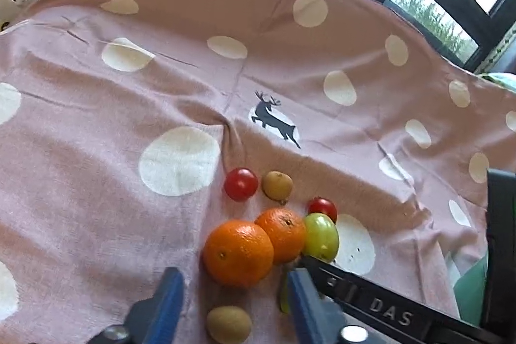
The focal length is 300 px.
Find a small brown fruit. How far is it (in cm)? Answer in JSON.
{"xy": [277, 184], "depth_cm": 26.2}
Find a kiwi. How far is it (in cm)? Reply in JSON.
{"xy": [230, 325], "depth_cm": 16.3}
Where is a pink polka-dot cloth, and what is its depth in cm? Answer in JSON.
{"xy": [53, 184], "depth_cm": 18.5}
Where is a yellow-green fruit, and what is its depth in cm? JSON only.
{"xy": [321, 235], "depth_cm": 23.0}
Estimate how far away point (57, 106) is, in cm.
22.2
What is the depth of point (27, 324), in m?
0.12
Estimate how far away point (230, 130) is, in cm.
25.7
